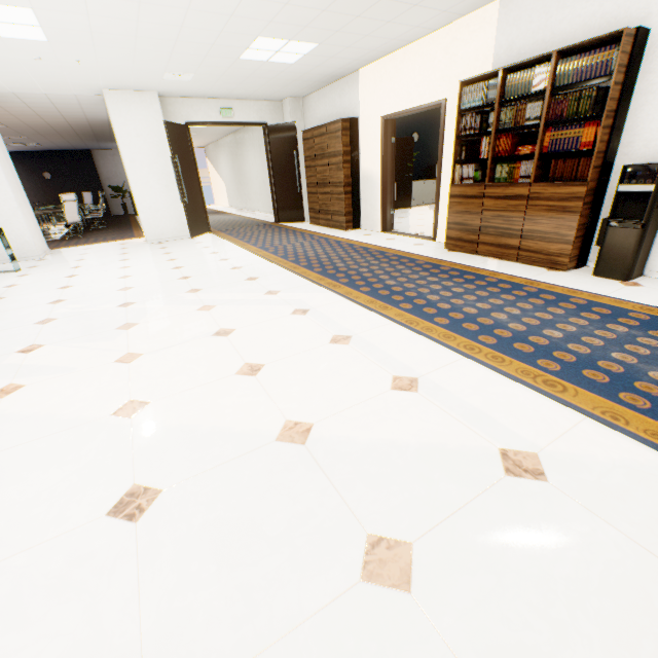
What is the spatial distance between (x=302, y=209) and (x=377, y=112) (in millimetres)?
3443

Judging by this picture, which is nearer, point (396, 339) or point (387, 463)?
point (387, 463)

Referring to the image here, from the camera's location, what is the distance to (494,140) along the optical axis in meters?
4.15

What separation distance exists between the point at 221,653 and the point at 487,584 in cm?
82

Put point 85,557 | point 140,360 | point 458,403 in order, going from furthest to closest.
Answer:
point 140,360 > point 458,403 > point 85,557

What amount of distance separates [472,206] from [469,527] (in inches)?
175

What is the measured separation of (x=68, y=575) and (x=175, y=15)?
212 inches

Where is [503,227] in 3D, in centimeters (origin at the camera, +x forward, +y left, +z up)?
(431, -228, 133)

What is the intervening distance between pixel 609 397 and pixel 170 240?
28.2 ft

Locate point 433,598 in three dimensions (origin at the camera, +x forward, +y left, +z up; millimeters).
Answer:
(1016, -322, -833)

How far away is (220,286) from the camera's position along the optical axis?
421 cm

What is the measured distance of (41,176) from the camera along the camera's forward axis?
15.3m

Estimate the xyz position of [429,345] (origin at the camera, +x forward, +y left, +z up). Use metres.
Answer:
(2.45, -0.75, -0.13)

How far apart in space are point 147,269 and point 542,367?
5490mm

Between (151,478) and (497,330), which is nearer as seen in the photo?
(151,478)

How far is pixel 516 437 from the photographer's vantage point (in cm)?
159

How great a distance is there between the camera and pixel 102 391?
2188mm

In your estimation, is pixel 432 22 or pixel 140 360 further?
pixel 432 22

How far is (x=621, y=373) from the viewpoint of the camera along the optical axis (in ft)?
6.48

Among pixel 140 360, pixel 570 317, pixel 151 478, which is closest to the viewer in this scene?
pixel 151 478

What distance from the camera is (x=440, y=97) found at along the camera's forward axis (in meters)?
5.06

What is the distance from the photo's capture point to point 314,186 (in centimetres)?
823

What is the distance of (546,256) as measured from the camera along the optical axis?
3.94 m
